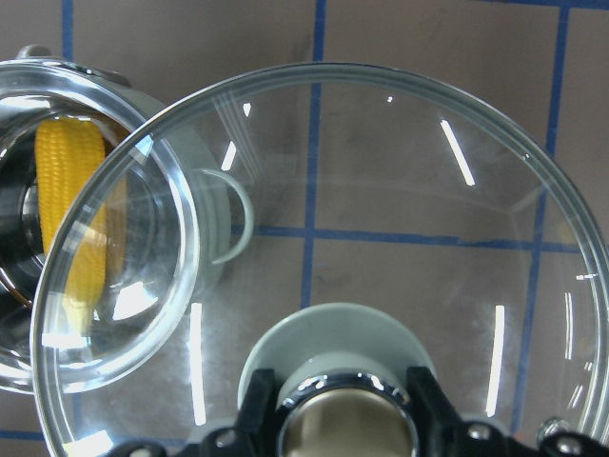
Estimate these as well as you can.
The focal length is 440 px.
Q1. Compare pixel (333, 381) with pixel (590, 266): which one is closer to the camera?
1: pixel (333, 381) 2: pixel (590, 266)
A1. 1

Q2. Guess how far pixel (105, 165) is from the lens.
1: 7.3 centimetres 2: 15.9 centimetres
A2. 2

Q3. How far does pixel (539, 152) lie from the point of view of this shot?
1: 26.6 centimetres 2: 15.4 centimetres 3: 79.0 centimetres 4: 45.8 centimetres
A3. 2

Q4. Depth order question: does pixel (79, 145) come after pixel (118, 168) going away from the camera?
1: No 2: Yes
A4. 2

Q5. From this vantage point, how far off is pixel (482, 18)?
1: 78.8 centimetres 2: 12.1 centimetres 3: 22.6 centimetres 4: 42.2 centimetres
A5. 4

